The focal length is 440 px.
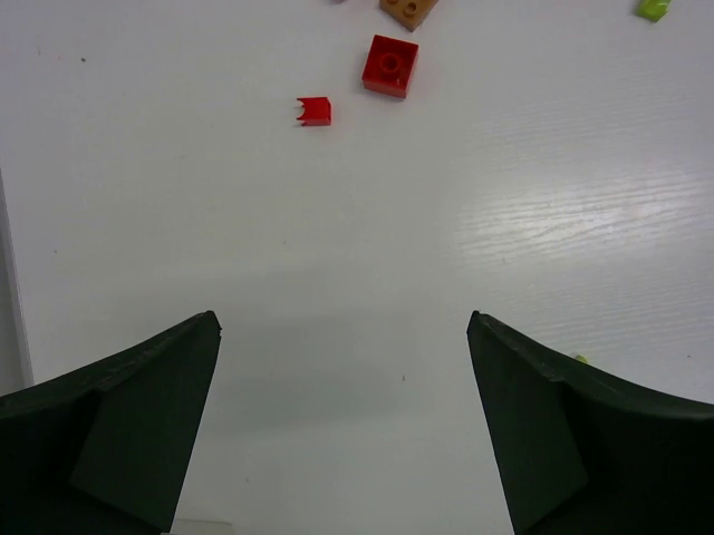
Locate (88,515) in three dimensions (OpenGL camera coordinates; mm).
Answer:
(-50, -45, -80)

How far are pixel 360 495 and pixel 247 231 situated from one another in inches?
8.54

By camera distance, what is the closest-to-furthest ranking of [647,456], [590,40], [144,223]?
[647,456]
[590,40]
[144,223]

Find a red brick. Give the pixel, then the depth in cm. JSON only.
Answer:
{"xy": [391, 66], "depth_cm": 30.4}

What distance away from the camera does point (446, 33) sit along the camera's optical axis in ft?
1.025

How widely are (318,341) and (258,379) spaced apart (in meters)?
0.056

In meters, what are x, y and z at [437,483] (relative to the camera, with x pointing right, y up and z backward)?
(0.056, -0.158, -0.319)

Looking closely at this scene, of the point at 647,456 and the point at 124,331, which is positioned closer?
the point at 647,456

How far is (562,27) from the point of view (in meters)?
0.303

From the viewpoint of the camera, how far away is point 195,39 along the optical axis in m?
0.335

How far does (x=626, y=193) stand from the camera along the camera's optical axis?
30.0cm

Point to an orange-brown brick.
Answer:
(409, 10)

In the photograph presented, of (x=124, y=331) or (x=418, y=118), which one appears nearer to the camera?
(x=418, y=118)

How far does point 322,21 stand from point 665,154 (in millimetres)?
261

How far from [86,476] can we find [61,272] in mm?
337

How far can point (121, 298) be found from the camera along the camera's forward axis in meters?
0.346

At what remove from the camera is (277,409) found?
0.333m

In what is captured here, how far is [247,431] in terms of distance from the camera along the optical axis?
33.6 cm

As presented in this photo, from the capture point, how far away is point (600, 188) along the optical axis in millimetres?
302
